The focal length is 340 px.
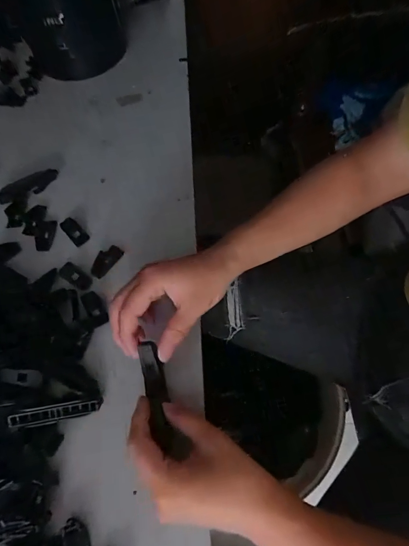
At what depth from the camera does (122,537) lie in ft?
0.92

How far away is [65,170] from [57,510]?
36.7cm

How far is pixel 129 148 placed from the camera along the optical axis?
1.538 ft

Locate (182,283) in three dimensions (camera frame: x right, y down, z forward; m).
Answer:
(-0.019, 0.009, 0.299)

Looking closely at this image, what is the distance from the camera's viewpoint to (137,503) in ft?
0.96

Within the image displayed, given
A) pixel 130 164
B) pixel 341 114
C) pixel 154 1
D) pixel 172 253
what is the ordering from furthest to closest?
pixel 341 114 → pixel 154 1 → pixel 130 164 → pixel 172 253

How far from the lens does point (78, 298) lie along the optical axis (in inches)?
14.14

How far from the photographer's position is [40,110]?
0.49 m

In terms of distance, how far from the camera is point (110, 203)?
1.381 ft

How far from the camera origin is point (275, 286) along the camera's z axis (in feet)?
1.62

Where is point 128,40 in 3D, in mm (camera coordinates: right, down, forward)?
(-149, -453, 648)

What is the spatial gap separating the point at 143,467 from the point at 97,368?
116 mm

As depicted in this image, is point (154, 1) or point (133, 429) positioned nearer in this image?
point (133, 429)

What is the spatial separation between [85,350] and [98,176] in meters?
0.22

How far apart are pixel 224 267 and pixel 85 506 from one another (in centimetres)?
23.5

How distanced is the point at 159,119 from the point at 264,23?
0.983ft

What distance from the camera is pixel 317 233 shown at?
370 mm

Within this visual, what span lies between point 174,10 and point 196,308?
0.61 meters

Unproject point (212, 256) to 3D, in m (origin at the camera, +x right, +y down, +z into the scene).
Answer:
(0.008, -0.016, 0.313)

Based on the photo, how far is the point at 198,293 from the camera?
0.993 feet

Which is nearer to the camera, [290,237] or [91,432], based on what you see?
[91,432]

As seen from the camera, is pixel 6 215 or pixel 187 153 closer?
pixel 6 215

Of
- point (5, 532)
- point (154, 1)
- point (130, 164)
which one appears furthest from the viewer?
point (154, 1)
